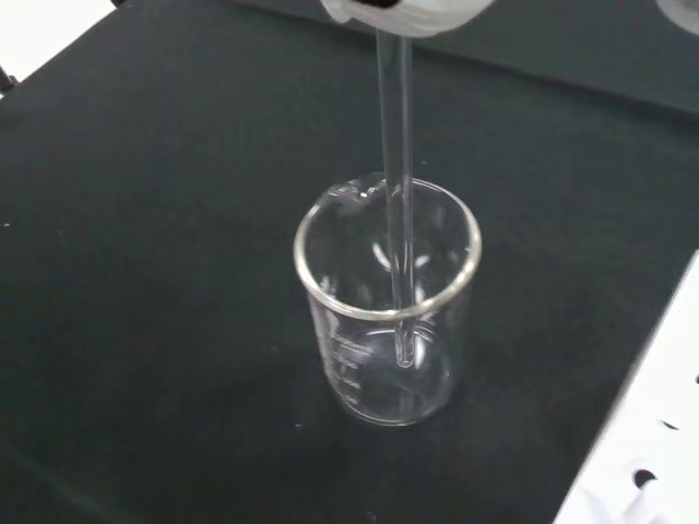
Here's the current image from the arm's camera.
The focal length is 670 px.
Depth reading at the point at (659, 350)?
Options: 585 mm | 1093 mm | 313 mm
313 mm
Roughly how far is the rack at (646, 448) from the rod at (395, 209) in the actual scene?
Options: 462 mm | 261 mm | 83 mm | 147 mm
147 mm
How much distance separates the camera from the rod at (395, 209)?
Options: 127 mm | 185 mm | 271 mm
271 mm
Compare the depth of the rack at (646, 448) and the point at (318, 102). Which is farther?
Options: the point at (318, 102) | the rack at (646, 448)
the point at (318, 102)
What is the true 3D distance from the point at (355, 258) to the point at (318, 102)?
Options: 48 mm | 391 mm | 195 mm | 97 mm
195 mm
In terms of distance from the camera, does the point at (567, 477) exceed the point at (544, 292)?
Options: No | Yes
No
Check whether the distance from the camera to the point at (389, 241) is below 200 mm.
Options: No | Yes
No
